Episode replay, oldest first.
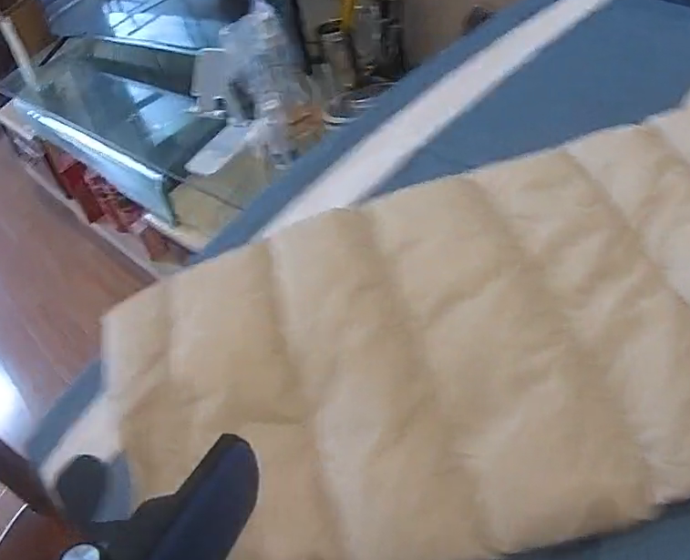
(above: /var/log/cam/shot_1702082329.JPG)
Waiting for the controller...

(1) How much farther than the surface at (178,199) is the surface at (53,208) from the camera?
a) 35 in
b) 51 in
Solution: a
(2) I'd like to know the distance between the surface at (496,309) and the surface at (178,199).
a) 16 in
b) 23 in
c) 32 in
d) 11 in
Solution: c
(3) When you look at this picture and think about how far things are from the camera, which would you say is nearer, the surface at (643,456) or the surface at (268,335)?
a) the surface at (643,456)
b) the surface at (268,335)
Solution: a
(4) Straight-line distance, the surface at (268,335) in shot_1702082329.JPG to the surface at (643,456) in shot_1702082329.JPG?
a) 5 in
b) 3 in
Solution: a
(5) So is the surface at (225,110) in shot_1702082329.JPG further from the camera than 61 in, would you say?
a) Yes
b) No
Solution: b
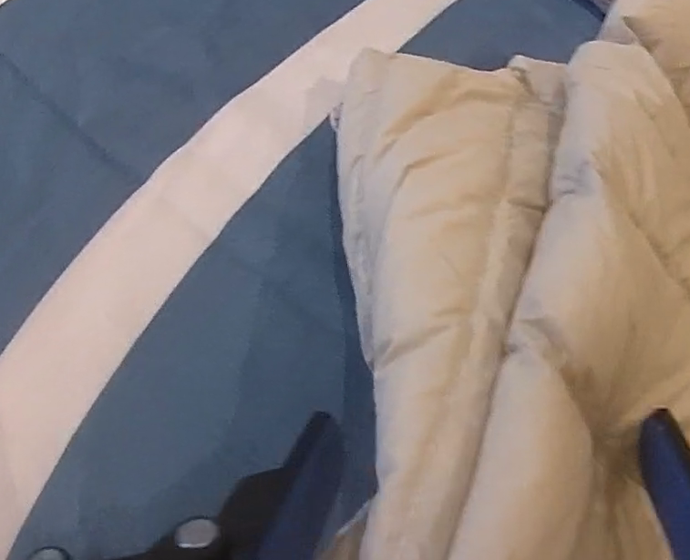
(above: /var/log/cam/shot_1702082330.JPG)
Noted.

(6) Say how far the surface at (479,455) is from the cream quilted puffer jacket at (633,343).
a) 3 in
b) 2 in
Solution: b
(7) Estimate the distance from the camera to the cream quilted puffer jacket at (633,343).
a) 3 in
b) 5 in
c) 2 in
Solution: b
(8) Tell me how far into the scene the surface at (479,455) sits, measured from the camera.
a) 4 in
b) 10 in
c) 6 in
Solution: a
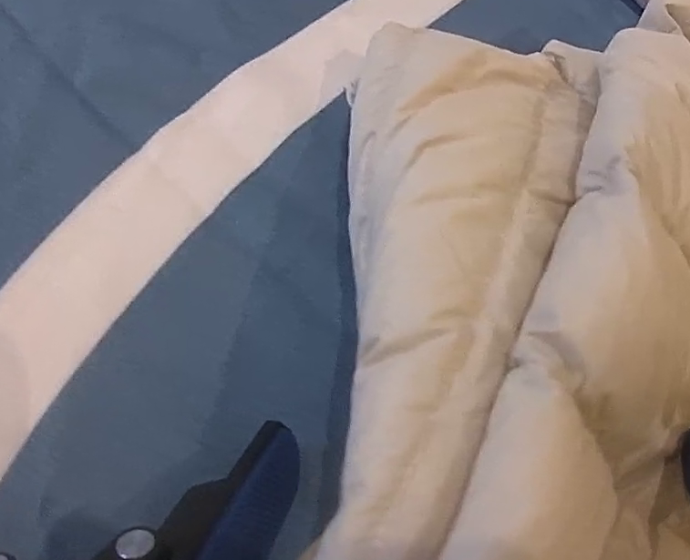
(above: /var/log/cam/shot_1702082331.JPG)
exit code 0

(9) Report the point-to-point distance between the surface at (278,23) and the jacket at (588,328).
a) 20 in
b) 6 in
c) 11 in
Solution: b
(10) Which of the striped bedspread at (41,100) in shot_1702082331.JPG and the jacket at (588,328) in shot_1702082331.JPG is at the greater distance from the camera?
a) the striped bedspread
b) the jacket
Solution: a
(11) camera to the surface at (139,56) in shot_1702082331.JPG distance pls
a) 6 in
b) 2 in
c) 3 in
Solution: a
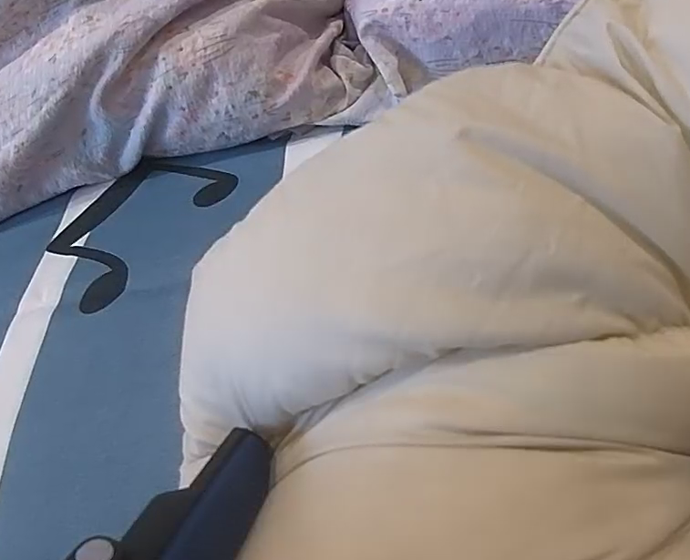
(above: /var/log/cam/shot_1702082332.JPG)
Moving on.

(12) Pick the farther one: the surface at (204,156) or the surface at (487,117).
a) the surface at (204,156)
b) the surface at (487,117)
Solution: a
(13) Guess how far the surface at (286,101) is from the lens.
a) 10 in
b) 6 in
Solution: a
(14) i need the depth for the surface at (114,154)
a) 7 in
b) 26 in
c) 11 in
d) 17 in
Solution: c
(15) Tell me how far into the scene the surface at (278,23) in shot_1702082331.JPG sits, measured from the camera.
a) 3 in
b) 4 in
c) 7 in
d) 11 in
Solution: c
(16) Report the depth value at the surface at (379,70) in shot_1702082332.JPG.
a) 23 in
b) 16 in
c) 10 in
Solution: c
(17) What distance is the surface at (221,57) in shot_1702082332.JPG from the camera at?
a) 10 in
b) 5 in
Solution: a
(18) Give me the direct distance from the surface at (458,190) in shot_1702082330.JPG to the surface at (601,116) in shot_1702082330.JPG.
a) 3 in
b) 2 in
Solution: b
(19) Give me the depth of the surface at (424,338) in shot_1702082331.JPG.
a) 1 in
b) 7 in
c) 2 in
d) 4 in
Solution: d
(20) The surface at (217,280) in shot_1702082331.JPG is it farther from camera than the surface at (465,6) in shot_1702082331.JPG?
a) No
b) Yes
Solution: a
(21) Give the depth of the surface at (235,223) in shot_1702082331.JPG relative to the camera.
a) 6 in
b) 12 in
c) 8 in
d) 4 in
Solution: a
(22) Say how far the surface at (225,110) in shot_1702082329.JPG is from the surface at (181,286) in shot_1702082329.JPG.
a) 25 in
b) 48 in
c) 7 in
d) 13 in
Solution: a
